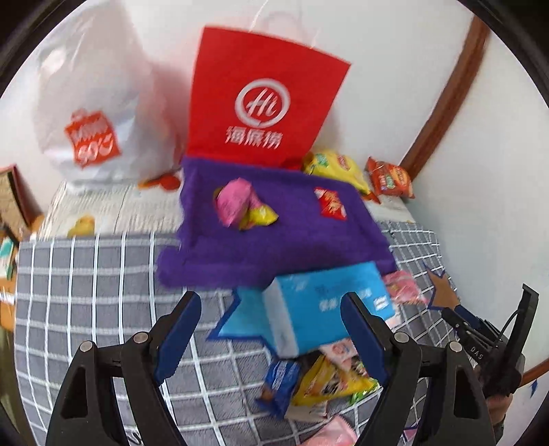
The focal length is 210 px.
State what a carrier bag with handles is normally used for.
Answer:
Carrying shopping
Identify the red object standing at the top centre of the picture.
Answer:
It is a red shopping bag with white lettering and a round logo.
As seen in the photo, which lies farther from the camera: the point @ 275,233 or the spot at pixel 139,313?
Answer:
The point @ 275,233
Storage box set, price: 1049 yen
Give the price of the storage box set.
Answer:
1049 yen
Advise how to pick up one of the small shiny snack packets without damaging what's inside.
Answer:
Grip it gently by the edge of the wrapper so the contents aren't crushed.
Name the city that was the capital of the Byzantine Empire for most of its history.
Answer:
Constantinople was the capital of the Byzantine Empire for most of its history.
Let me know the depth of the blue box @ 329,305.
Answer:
8.5 inches
